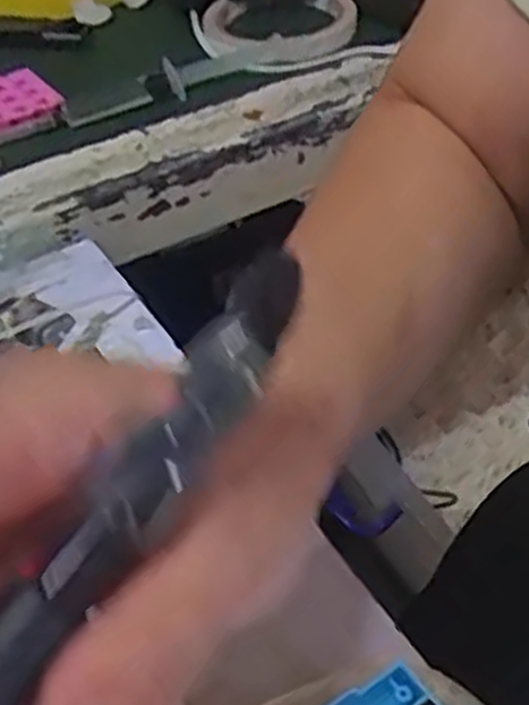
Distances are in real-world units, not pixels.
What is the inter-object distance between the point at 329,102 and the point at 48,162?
0.517 ft

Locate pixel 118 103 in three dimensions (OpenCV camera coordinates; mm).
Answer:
(-82, -140, 563)

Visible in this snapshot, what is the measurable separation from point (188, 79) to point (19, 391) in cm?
44.6

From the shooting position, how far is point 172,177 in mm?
506

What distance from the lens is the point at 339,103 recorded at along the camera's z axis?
21.17 inches

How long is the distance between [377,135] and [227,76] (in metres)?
0.24

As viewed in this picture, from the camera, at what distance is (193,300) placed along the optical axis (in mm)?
549

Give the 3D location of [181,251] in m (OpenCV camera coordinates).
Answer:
(-0.045, -0.055, 0.531)

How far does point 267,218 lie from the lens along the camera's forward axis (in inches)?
21.74

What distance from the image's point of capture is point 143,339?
1.398ft

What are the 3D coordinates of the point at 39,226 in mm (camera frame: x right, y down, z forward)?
(-110, -60, 477)

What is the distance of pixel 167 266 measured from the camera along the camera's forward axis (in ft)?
1.74

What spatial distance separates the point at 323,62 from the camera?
0.58 m

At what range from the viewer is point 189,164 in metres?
0.51

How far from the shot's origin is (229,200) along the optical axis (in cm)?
52.9

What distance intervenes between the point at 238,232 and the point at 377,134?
189mm
